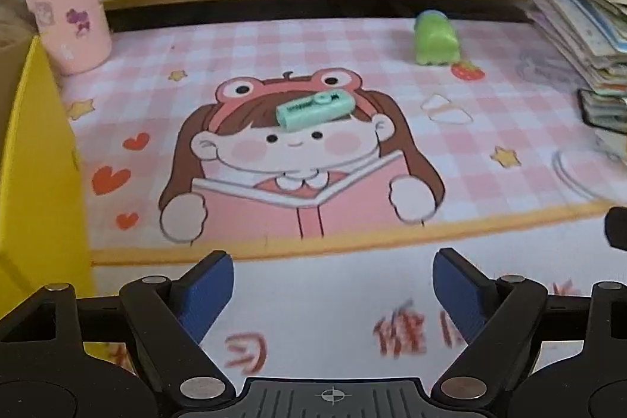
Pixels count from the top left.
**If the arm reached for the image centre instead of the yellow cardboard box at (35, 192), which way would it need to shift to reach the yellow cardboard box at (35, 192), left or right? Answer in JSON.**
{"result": "left"}

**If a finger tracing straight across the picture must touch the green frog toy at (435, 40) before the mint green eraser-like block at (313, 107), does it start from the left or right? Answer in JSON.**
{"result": "right"}

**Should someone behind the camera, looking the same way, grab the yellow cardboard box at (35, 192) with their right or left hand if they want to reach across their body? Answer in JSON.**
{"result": "right"}

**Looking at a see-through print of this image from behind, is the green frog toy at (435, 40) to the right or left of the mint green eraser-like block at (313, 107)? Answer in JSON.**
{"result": "left"}

